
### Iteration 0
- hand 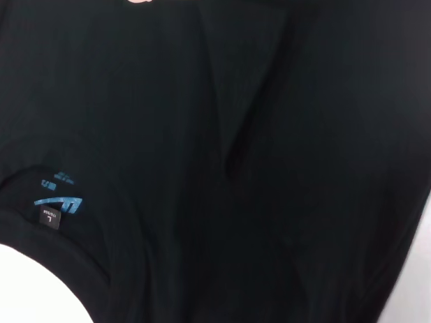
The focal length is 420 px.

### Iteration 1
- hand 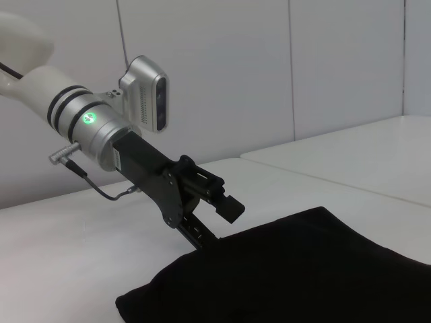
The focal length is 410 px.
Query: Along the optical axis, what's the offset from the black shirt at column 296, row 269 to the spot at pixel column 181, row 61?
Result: ~0.438m.
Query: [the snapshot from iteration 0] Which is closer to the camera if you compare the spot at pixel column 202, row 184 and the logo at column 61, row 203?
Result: The spot at pixel column 202, row 184.
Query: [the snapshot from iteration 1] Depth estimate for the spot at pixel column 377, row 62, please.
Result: ~1.104m.
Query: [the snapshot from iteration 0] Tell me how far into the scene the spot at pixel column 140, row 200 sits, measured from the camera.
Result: ~0.260m.
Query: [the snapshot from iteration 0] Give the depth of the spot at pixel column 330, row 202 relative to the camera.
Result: ~0.208m.
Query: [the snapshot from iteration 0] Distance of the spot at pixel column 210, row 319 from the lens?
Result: ~0.231m.
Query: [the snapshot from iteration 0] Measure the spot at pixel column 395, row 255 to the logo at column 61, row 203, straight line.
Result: ~0.210m.
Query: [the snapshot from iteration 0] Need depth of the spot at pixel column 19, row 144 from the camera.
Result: ~0.319m.
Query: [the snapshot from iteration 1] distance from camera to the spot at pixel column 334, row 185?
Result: ~0.643m.
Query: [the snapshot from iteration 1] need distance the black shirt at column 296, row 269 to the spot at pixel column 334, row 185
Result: ~0.276m.
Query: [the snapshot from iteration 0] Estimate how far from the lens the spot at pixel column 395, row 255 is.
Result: ~0.193m.
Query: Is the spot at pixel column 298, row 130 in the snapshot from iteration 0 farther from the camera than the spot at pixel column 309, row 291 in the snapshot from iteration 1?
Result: No.
